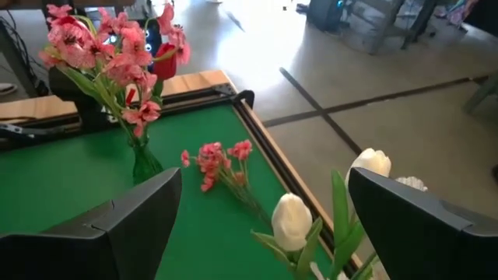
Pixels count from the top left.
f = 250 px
**I need to line up with the white tulip bud at <291, 218>. How far sideways?**
2.0 cm right.

**In the image, to point at the white tulip bud at <291, 218>, up or down for the end effector?**
Down.

**Camera-to-white tulip bud at <291, 218> range?**
Approximately 17.4 cm.

